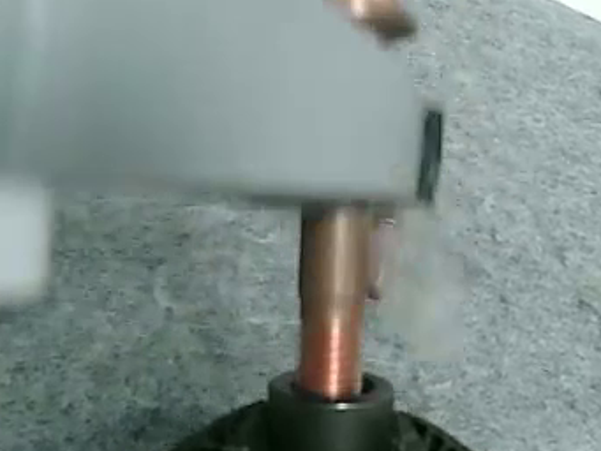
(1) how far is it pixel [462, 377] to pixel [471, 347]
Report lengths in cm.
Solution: 1.4 centimeters.
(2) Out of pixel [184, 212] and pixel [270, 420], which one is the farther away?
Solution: Pixel [184, 212].
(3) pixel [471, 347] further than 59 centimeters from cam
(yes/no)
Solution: No.
